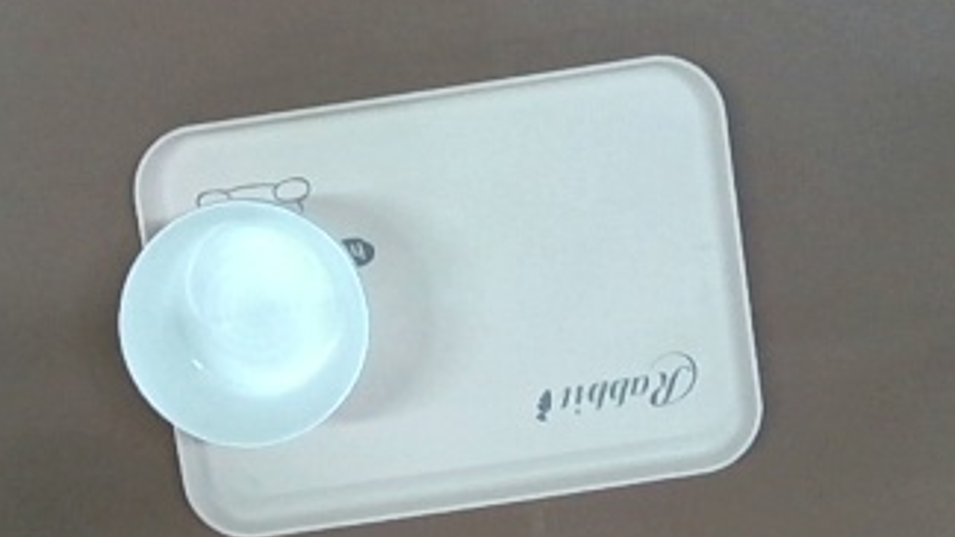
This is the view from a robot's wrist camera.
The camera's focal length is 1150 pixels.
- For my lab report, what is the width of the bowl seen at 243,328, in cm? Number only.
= 12.0
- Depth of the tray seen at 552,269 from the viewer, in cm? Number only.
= 59.7
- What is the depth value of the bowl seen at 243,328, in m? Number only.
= 0.585
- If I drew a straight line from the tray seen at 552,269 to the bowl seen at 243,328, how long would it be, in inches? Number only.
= 6.4
